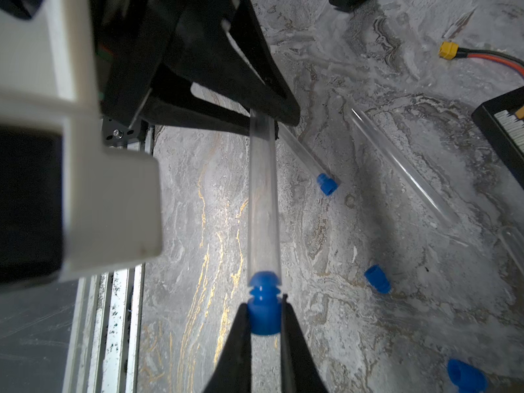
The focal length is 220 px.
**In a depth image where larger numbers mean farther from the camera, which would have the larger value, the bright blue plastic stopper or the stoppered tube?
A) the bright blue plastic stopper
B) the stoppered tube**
B

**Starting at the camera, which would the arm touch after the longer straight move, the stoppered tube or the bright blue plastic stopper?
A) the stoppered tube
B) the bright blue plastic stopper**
A

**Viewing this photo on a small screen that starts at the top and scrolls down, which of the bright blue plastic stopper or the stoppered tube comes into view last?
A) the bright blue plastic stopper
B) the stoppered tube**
A

